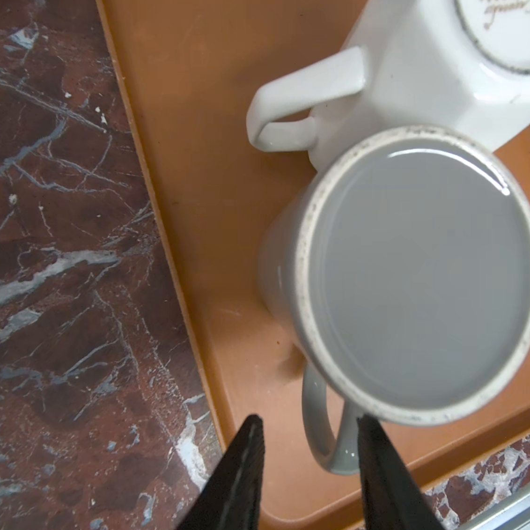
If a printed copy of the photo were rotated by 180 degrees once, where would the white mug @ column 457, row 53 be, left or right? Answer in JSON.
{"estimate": "left"}
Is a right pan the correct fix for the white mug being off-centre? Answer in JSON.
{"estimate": "yes"}
